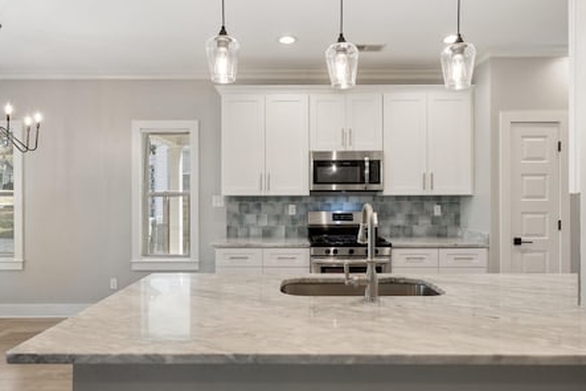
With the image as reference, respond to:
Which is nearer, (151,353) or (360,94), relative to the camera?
(151,353)

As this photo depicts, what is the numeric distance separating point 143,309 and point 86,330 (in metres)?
0.29

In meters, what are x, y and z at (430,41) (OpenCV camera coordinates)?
(1.19, -1.33, 3.96)

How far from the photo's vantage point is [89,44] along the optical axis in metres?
4.02

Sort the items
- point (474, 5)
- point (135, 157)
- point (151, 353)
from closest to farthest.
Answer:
point (151, 353) < point (474, 5) < point (135, 157)

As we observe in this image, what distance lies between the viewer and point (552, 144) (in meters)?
4.18

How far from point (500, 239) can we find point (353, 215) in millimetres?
1396

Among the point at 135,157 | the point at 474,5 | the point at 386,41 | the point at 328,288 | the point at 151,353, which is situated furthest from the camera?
the point at 135,157

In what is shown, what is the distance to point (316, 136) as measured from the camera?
4482 millimetres

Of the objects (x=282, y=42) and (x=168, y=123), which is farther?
(x=168, y=123)

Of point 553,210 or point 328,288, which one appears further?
point 553,210

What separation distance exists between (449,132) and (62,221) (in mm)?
4119

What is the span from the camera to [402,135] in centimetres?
448

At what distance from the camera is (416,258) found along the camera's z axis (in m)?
4.20

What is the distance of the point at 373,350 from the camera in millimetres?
1211

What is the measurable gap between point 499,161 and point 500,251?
2.68 ft

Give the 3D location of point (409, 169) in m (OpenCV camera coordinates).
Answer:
(1.14, -0.25, 4.49)

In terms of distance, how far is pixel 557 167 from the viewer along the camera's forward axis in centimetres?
416

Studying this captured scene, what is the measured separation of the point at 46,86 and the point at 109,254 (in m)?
1.92

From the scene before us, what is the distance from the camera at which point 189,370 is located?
144 centimetres

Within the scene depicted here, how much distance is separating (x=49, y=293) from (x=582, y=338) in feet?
16.3

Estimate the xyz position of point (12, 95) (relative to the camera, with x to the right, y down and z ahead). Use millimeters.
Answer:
(-3008, -1071, 4853)

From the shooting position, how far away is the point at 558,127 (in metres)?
4.17
